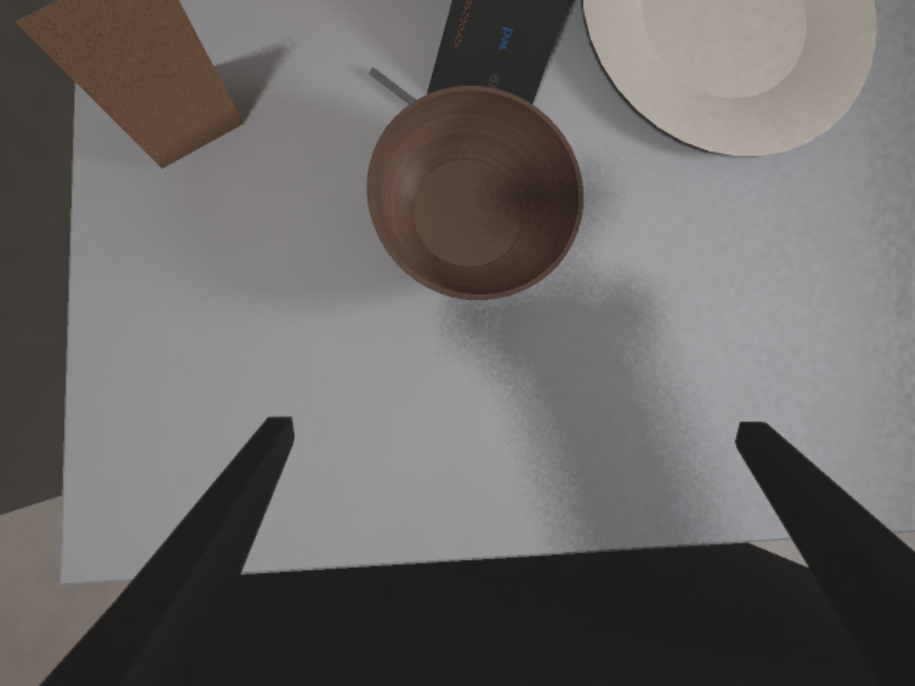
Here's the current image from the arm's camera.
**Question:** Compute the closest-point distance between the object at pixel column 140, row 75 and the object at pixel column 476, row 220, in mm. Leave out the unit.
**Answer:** 96

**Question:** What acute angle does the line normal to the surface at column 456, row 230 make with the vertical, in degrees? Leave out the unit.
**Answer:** 0

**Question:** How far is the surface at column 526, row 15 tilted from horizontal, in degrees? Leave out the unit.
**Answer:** 35

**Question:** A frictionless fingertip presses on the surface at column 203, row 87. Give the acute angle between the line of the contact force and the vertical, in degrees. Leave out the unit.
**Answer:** 90

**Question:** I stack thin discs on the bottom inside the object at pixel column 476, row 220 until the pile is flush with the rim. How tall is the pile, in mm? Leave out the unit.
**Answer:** 44

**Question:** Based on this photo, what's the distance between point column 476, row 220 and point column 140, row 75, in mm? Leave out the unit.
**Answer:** 210

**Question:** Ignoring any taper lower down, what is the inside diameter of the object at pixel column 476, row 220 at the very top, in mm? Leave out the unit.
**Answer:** 128

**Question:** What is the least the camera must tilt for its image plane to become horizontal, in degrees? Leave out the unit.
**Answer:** 9

